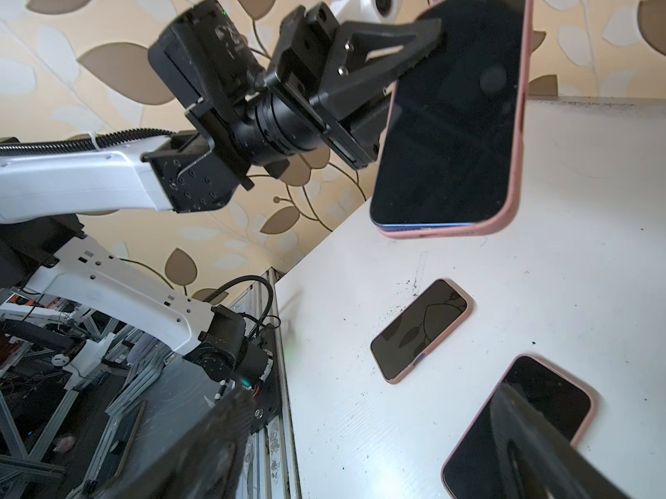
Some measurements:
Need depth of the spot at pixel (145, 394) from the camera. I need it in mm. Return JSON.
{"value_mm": 821}
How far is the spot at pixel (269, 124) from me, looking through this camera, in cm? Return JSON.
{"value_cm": 23.8}
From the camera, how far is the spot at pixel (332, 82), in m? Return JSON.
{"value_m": 0.181}
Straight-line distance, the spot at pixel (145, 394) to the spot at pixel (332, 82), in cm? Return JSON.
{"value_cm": 92.6}
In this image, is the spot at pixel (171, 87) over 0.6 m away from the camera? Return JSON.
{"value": false}
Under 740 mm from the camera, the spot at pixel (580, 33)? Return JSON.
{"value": true}
